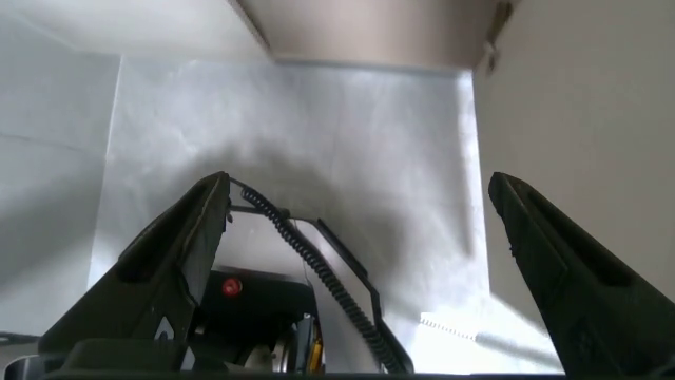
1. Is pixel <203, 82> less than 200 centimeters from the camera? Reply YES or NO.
YES
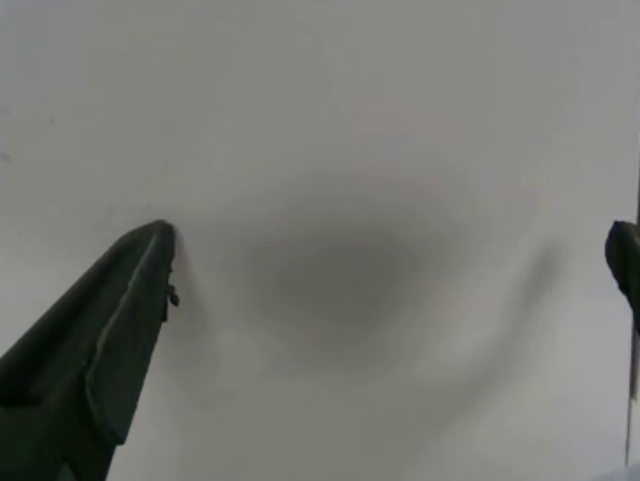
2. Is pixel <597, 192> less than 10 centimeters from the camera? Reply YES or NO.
NO
